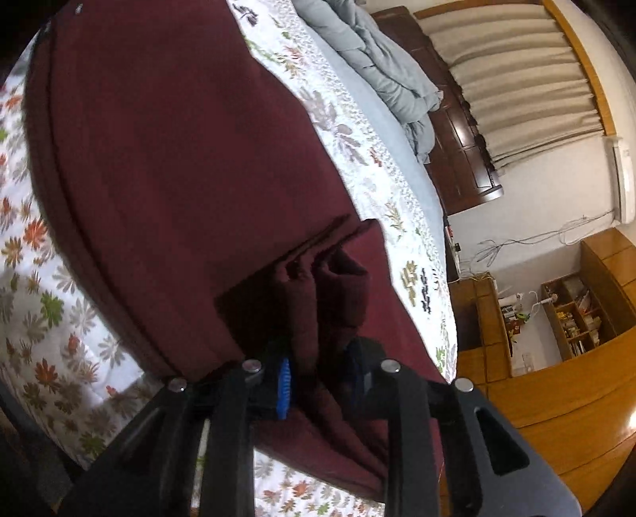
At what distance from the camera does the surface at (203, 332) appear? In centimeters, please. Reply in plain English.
The depth of the surface at (203, 332) is 8.6 cm.
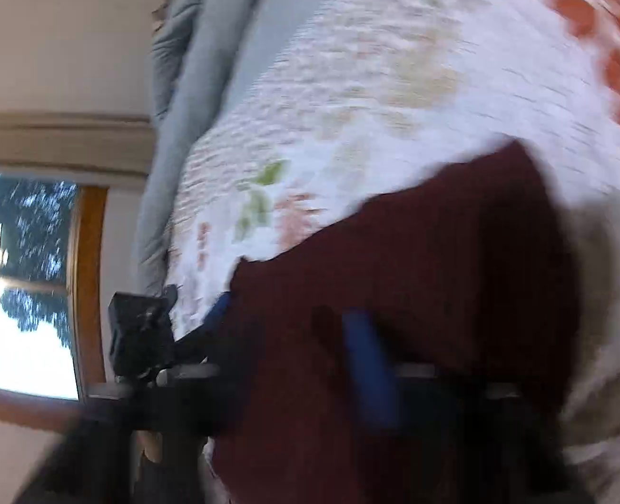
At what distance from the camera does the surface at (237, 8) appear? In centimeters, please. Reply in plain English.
The depth of the surface at (237, 8) is 45.2 cm.
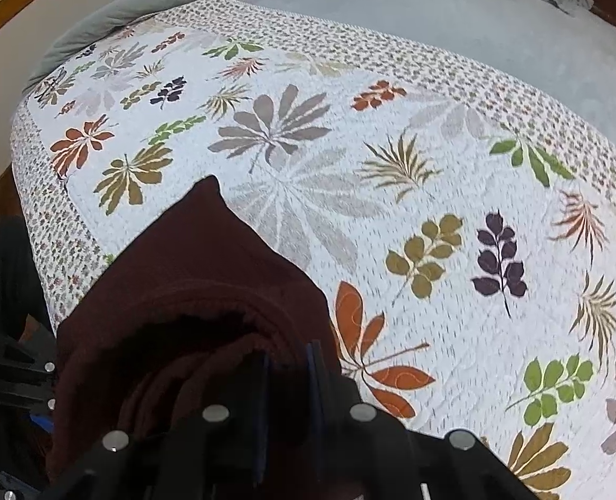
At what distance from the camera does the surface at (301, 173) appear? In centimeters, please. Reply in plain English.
The depth of the surface at (301, 173) is 38.0 cm.
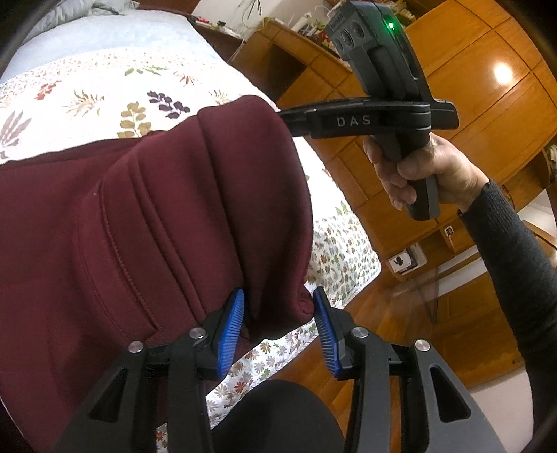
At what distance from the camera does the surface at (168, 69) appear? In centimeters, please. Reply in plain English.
The depth of the surface at (168, 69) is 33.3 cm.
